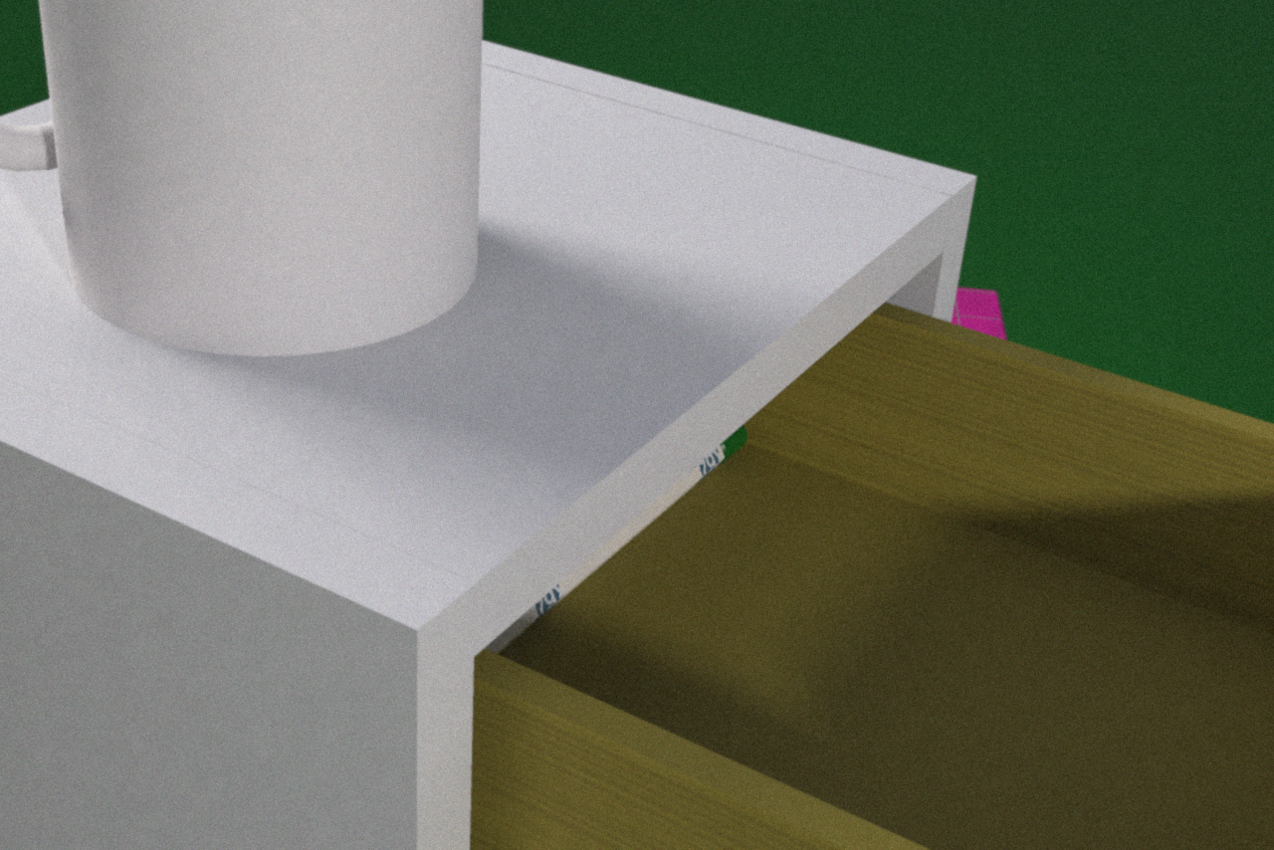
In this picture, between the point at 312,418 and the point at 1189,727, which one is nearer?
the point at 312,418

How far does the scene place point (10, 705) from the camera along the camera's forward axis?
1.195ft

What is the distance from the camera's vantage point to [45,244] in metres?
0.397

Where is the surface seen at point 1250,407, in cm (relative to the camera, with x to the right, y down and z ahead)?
(100.5, -2.9, 288.8)

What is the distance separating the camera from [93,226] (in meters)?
0.358

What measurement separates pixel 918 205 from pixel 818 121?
3493 mm

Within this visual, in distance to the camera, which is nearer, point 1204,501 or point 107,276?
point 107,276

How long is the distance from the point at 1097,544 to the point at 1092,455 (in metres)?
0.026

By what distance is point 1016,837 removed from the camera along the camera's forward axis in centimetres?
37.1

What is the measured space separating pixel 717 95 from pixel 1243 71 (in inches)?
54.30

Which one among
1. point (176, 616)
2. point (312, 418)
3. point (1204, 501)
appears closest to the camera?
point (176, 616)

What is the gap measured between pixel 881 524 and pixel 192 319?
19.7 cm

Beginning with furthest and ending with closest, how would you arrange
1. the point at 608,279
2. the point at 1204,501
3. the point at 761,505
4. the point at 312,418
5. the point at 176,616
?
the point at 761,505 → the point at 1204,501 → the point at 608,279 → the point at 312,418 → the point at 176,616

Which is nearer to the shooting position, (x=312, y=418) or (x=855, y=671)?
(x=312, y=418)

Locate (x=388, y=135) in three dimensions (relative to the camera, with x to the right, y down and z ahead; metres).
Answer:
(-0.049, -0.057, 0.347)

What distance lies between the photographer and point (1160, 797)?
1.260 feet

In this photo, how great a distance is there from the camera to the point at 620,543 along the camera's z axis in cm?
44.4

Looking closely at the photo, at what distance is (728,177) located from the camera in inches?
17.95

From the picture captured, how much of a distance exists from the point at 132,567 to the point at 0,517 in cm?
3.5

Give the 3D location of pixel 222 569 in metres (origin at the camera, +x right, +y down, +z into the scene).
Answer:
(-0.072, 0.025, 0.306)

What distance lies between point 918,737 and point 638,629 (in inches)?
2.82

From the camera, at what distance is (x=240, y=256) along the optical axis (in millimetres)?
348

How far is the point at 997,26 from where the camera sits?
14.893ft
